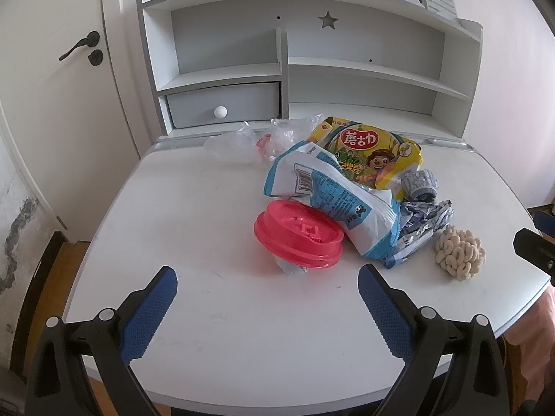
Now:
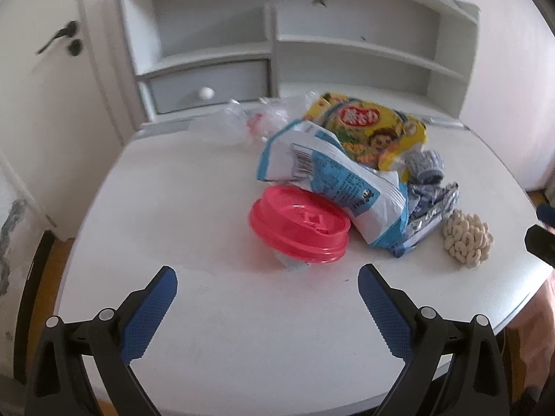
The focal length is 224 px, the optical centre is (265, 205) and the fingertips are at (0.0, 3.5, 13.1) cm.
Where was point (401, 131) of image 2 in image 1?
[397, 152]
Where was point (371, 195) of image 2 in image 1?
[362, 211]
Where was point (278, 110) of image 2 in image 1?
[286, 131]
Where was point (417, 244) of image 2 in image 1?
[408, 256]
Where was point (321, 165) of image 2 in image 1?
[319, 183]
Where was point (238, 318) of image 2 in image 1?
[238, 316]
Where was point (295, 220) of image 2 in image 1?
[293, 230]
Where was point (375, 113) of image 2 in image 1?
[373, 135]
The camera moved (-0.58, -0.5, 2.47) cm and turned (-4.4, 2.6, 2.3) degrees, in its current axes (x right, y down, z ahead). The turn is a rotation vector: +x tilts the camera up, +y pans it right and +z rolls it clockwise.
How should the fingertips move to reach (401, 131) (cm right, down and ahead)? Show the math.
In image 1: (397, 152)
Lens distortion: too large to triangulate
Depth ≈ 20.9 cm
Right of the camera ≈ 15.4 cm
Down from the camera ≈ -8.3 cm
From the fingertips = (right, down, depth) - fingertips = (15.4, -8.3, 20.9) - (0.0, 3.5, 13.1) = (15.4, -11.8, 7.8) cm
Would closing now pinch that exact spot? no
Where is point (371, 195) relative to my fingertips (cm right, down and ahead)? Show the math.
In image 1: (362, 211)
Lens distortion: small
Without the rotation = (362, 211) rotated by (4.4, -2.6, -2.3) degrees = (350, 190)
Disparity in x = 350 - 371 = -21 px
Pixels from centre = 350 - 265 = 85 px
Depth = (focal length × move right - pixels from centre × move ahead) / disparity = (224 × (-0.58) - 85 × 2.47) / (-21) = (-129.92 - 209.95) / (-21) = -339.87 / (-21) = 16.2 cm
Right of the camera ≈ 8.3 cm
Down from the camera ≈ -0.7 cm
From the fingertips = (right, down, depth) - fingertips = (8.3, -0.7, 16.2) - (0.0, 3.5, 13.1) = (8.3, -4.2, 3.1) cm
Would closing now pinch that exact spot? no
